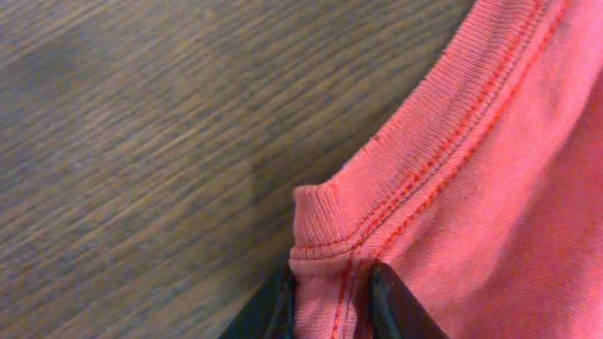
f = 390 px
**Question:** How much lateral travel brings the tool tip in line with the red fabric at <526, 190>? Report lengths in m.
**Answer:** 0.051 m right

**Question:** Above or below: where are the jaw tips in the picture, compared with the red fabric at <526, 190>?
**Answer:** below

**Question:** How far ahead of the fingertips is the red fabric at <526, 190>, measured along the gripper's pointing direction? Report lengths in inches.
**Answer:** approximately 0.6 in

